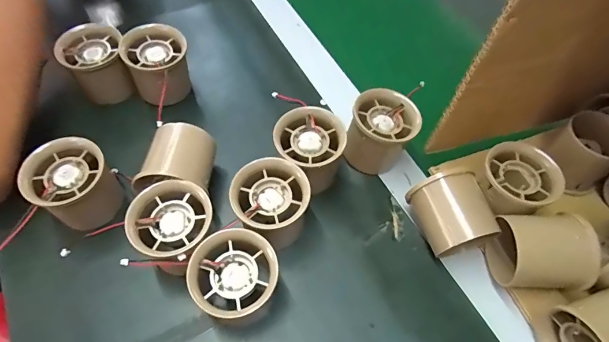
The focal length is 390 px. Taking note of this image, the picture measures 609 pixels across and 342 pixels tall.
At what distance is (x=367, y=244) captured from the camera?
12.19 inches

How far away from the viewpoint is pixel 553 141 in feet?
1.098

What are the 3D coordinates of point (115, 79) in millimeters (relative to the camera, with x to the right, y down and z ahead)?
(-175, -85, 361)

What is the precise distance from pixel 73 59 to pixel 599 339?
17.40 inches

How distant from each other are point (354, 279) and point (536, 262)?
12.7 cm

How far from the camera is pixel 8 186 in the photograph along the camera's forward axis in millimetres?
297

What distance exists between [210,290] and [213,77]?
29.7 centimetres

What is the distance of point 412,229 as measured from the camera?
0.317 meters

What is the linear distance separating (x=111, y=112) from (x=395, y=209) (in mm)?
282

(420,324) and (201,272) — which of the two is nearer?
(201,272)

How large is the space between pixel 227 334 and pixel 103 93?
249 millimetres

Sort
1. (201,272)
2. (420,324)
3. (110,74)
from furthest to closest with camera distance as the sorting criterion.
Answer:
(110,74) → (420,324) → (201,272)

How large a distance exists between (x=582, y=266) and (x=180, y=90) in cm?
35.1

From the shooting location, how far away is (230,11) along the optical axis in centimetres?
44.3

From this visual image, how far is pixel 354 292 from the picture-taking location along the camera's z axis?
29.0cm

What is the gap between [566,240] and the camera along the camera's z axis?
264mm

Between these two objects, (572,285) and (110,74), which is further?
(110,74)

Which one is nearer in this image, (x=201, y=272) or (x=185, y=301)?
(x=201, y=272)

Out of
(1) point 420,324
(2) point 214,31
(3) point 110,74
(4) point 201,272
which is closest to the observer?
(4) point 201,272

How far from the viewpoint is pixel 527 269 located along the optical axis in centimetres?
27.3

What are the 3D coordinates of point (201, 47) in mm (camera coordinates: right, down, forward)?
(-122, -148, 465)

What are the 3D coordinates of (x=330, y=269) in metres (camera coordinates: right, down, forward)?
(0.020, 0.075, 0.297)

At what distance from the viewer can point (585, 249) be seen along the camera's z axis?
261 millimetres
